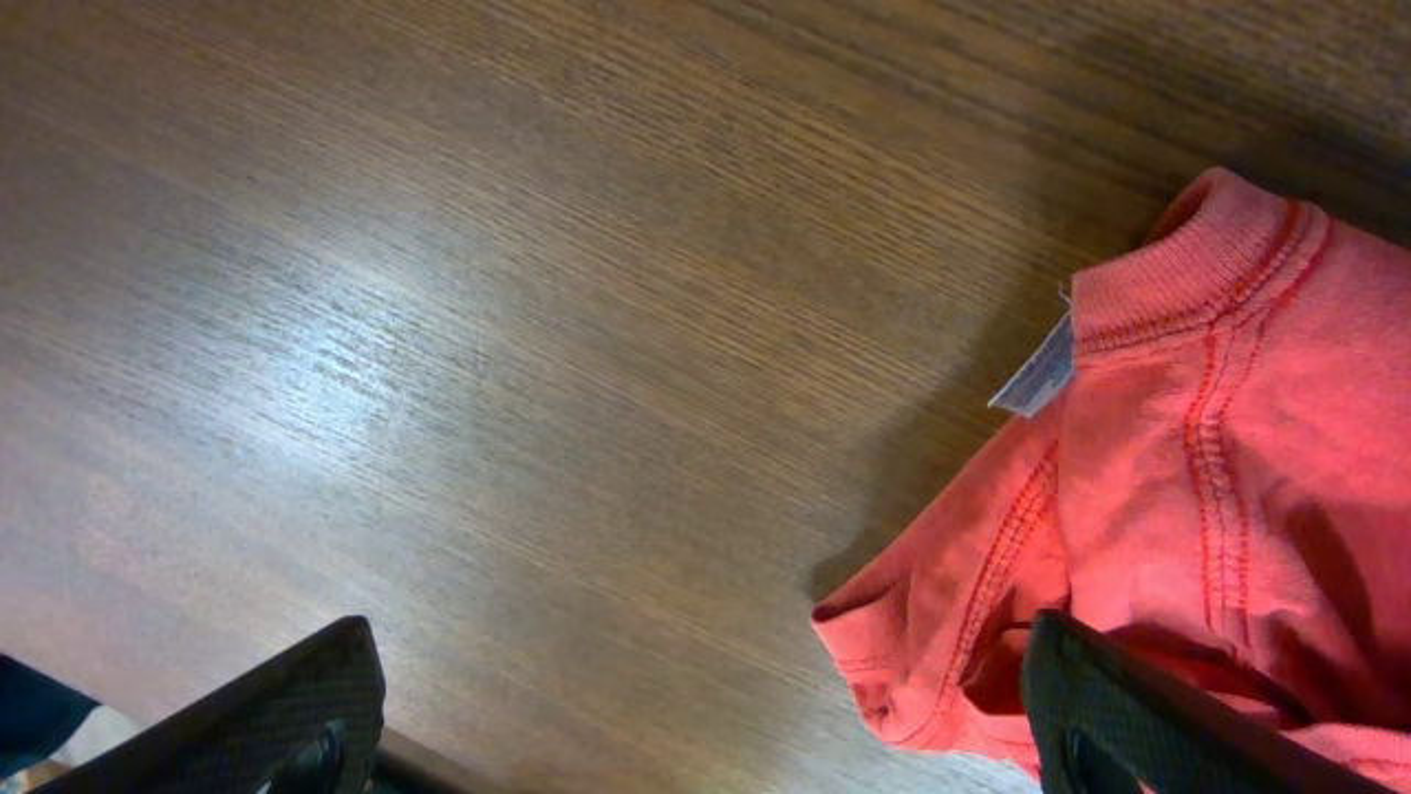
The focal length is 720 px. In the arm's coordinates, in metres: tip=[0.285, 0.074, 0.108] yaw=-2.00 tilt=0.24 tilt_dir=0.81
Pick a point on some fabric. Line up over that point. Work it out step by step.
Fabric: at (1182, 508)
Going straight down, the gripper lands at: (802, 369)
Offset right in the picture ≈ 0.087 m
Offset up in the picture ≈ -0.011 m
Picture right, in the arm's axes = (cos(yaw), sin(yaw)) = (cos(-2.00), sin(-2.00)) = (-0.416, -0.909)
Picture up, in the arm's axes = (-sin(yaw), cos(yaw)) = (0.909, -0.416)
Move = offset right × picture right + offset up × picture up = 0.087 × (-0.416, -0.909) + (-0.011) × (0.909, -0.416) = (-0.046, -0.075) m
New position = tip + move = (0.285, 0.074) + (-0.046, -0.075) = (0.239, -0.001) m
Distance to move = √((-0.046)² + (-0.075)²) = 0.088 m
Lined up already (within 0.02 m)? 0.088 ≥ 0.02, so no
